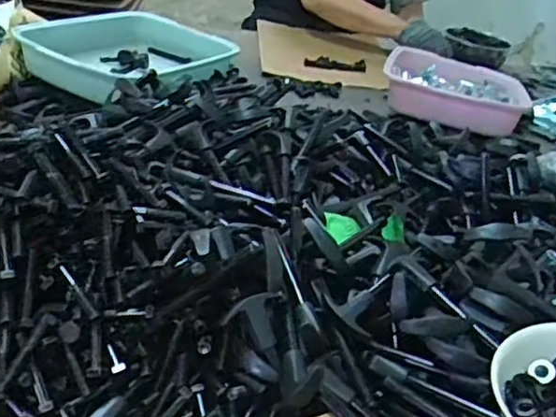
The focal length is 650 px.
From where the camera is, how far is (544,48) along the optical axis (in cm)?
223.0

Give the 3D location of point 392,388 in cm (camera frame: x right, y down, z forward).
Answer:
(9.4, 14.7, 52.7)

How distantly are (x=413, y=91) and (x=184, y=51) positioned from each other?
0.421m

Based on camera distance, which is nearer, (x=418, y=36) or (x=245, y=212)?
(x=245, y=212)

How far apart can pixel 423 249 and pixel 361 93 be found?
739 millimetres

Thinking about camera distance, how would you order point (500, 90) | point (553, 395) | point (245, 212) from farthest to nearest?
1. point (500, 90)
2. point (245, 212)
3. point (553, 395)

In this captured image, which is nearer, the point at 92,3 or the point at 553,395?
the point at 553,395

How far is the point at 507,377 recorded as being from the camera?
0.488 meters

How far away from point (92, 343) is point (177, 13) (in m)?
2.282

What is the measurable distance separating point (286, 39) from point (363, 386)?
1.185 m

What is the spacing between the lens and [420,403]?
1.673 ft

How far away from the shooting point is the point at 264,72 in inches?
53.24

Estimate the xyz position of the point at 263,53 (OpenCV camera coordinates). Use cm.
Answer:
(-3.3, -34.5, 145.7)

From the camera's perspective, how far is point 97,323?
489 mm

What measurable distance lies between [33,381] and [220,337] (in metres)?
0.141

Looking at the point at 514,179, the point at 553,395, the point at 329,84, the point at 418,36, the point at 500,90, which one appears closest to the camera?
the point at 553,395

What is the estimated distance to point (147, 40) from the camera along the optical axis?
3.863 ft

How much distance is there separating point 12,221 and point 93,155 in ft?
0.284

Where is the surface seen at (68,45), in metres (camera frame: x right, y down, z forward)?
(-0.352, -0.275, 1.119)

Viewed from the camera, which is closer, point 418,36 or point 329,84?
point 329,84

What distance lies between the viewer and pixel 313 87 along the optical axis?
1.306 m

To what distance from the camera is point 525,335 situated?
1.641 feet

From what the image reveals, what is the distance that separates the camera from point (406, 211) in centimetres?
74.6
